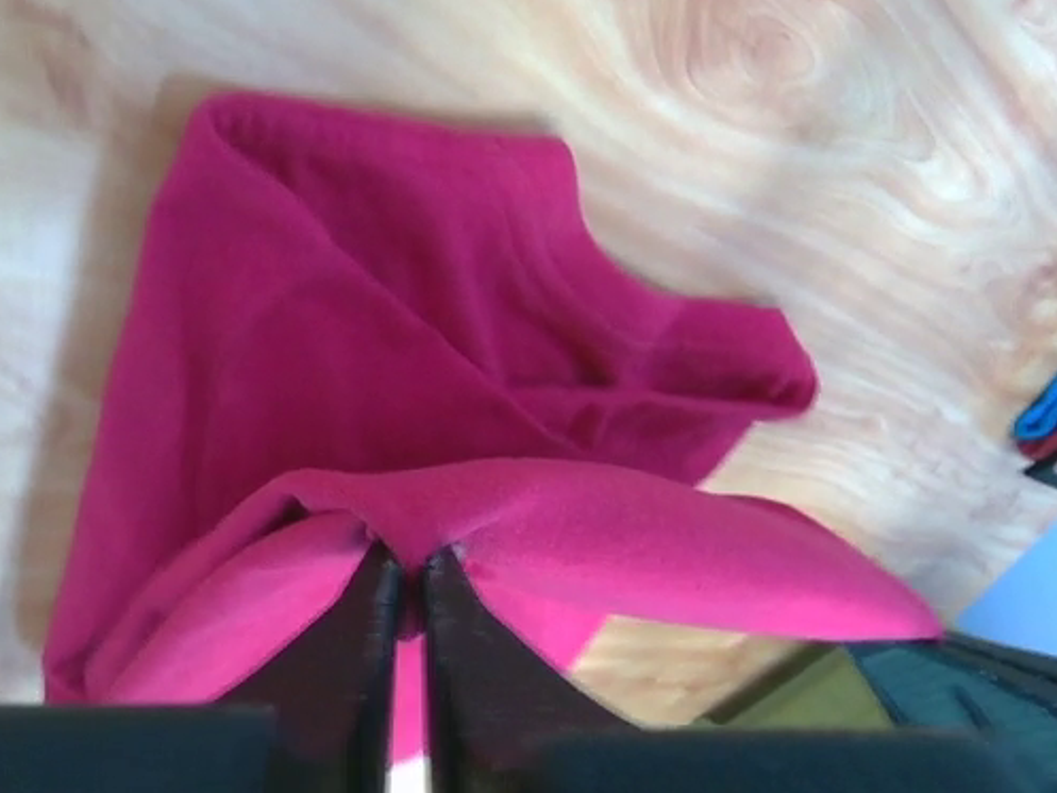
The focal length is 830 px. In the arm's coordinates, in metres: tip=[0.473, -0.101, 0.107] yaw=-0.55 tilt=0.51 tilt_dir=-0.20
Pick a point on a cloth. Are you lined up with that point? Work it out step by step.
Cloth: at (386, 341)
Going straight down, the gripper lands at: (373, 502)
Gap right in the picture ≈ 0.035 m
Gap up in the picture ≈ -0.014 m (measured parallel to the ground, though from here the point appears above the landing spot)
Picture right, in the arm's axes = (cos(yaw), sin(yaw)) = (cos(-0.55), sin(-0.55)) = (0.853, -0.523)
Picture up, in the arm's axes = (-sin(yaw), cos(yaw)) = (0.523, 0.853)
Move = gap right * picture right + gap up * picture up = 0.035 * (0.853, -0.523) + (-0.014) * (0.523, 0.853) = (0.023, -0.030) m
Goal = tip + move = (0.473, -0.101) + (0.023, -0.030) = (0.496, -0.131) m
Distance to move = sqrt(0.023^2 + (-0.030)^2) = 0.038 m
Lined up (within 0.02 m)? 0.038 >= 0.02, so no
